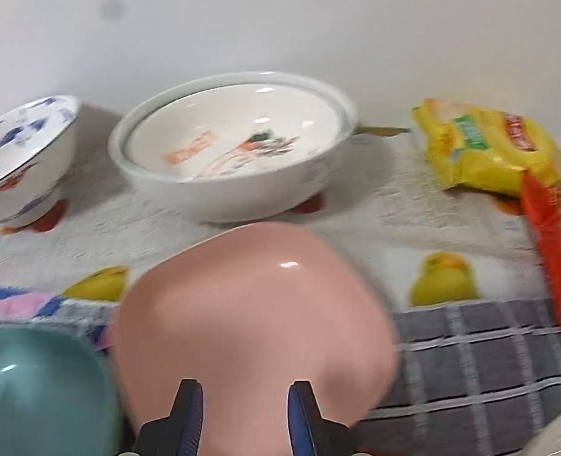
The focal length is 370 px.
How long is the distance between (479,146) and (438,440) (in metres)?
0.242

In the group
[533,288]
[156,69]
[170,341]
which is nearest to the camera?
[170,341]

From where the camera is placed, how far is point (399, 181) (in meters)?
0.332

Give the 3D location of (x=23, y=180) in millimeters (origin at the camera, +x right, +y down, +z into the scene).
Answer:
(-212, -50, 260)

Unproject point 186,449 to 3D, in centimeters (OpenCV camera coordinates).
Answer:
(-2.2, 5.2, 7.6)

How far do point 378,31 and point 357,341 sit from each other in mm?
315

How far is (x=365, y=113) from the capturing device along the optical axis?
0.406m

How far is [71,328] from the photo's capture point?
0.711ft

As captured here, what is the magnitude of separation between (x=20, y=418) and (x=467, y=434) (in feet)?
0.884

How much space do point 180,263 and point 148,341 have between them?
0.175 feet

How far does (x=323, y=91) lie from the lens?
330 millimetres

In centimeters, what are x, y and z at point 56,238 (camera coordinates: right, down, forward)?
(-20.2, 0.3, 29.6)

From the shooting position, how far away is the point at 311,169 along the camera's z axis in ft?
0.794

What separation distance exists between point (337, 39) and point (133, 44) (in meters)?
0.209

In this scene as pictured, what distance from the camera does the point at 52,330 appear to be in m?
0.184

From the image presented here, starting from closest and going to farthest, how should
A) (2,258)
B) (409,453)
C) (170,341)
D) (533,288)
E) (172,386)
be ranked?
(409,453) < (172,386) < (170,341) < (533,288) < (2,258)

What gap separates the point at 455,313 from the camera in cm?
22.3

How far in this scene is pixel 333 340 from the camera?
202 millimetres

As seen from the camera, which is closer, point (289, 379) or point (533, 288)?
point (289, 379)

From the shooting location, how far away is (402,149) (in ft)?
1.232

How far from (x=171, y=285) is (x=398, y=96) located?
322mm

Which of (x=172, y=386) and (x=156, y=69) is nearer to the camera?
(x=172, y=386)

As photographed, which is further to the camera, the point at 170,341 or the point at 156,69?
the point at 156,69
